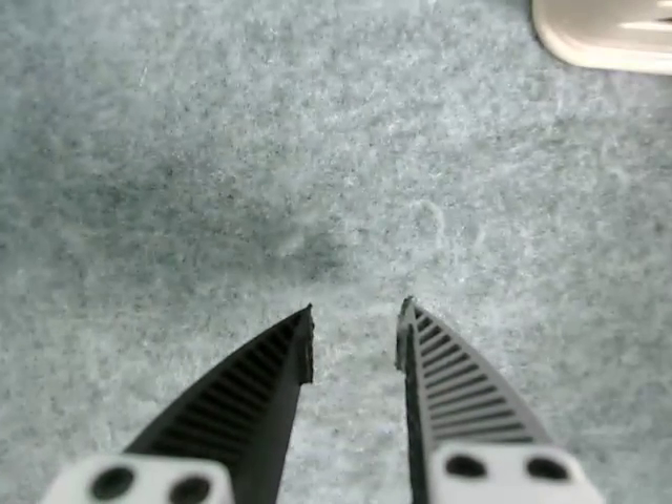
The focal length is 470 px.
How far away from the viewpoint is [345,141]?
14.8 centimetres

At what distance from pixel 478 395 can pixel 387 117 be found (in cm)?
8.8

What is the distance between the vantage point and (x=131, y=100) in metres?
0.150

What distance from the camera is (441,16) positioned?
140 mm

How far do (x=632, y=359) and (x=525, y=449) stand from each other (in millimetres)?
101

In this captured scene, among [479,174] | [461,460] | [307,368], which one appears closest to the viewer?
[461,460]

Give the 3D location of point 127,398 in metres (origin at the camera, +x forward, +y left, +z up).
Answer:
(0.166, 0.073, -0.052)

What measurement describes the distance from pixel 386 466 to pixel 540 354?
6.4cm

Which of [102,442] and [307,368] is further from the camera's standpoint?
[102,442]

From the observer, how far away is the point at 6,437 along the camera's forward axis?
0.568 feet

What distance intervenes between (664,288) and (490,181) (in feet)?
0.211

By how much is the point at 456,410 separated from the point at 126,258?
118mm

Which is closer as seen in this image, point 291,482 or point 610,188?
point 610,188

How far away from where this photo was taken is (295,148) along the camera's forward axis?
0.489 ft

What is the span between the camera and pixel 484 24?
139 millimetres

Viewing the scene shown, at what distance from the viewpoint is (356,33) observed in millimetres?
142

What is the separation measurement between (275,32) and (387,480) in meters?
0.151

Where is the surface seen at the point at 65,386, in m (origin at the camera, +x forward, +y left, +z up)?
(0.168, 0.095, -0.048)

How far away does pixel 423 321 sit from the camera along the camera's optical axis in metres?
0.120

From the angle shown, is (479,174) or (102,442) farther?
(102,442)

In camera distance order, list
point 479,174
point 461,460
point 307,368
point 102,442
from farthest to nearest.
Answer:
1. point 102,442
2. point 479,174
3. point 307,368
4. point 461,460

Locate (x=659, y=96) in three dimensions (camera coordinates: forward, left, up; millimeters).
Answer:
(140, -95, 45)

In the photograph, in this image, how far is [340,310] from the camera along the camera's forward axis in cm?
15.6
